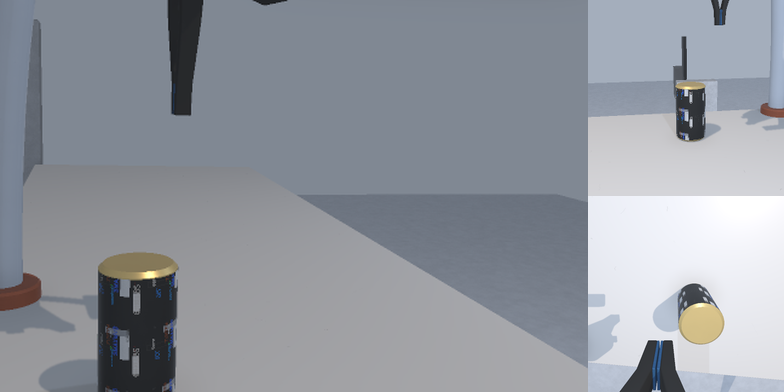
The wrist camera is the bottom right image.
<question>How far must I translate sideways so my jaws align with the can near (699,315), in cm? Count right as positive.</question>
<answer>+4.3</answer>
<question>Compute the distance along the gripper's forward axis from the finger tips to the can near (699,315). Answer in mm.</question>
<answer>122</answer>
